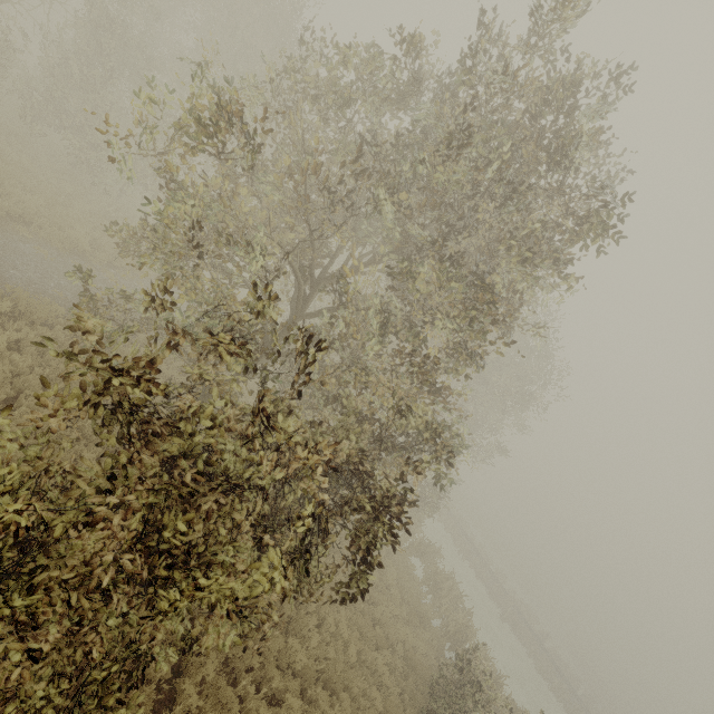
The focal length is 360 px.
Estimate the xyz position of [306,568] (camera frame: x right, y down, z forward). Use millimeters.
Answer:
(-478, 1993, 3365)

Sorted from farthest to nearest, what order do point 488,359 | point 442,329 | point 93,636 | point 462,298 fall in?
point 488,359 → point 442,329 → point 462,298 → point 93,636

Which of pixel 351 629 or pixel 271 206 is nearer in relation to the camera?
pixel 271 206

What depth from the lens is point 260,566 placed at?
2920 millimetres

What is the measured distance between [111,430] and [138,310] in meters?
6.45

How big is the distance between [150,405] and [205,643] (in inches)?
96.1

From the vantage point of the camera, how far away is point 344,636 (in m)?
10.9

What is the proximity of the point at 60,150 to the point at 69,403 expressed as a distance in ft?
68.7

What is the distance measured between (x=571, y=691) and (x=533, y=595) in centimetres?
3411

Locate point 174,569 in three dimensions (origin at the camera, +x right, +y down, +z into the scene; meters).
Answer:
(-1.87, 2.18, 3.66)

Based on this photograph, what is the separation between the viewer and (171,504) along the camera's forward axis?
371 centimetres

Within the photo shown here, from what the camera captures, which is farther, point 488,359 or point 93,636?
point 488,359

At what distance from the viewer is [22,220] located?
1199cm

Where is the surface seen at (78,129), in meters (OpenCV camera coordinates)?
(-12.34, -10.07, 15.83)

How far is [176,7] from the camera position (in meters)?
16.8

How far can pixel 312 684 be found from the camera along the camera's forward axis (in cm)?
902

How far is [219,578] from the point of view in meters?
3.08

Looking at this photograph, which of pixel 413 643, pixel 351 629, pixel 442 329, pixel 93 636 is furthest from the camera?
pixel 413 643

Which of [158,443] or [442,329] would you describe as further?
[442,329]

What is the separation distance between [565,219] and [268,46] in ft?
62.5

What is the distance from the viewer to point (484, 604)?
1268 inches
